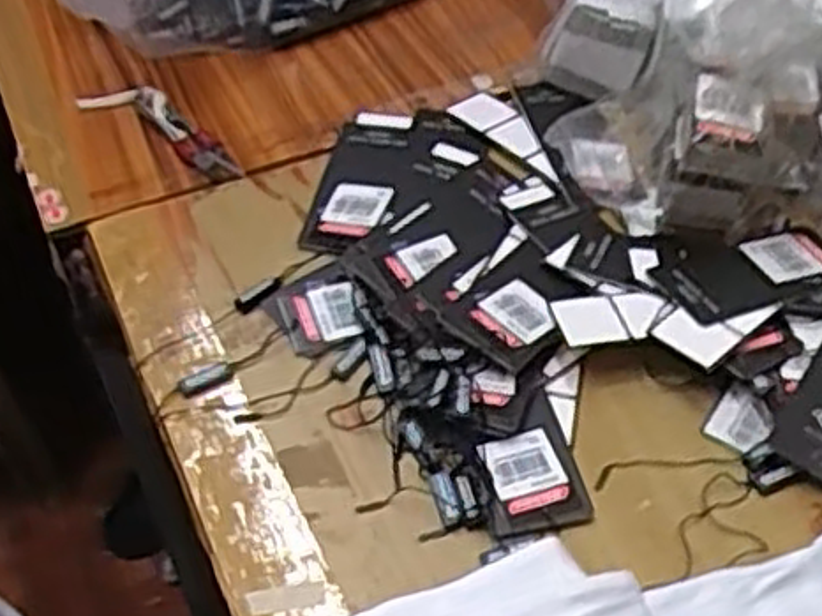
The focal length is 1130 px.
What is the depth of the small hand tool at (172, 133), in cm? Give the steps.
Edge pixels: (90, 96), (240, 177)
Real span across the view ≈ 10.7 cm
Span in pixels = √((240 − 90)² + (177 − 96)²) = 170 px
Distance = focal length × real span / span in pixels = 1130 × 10.7 / 170 = 71.1 cm
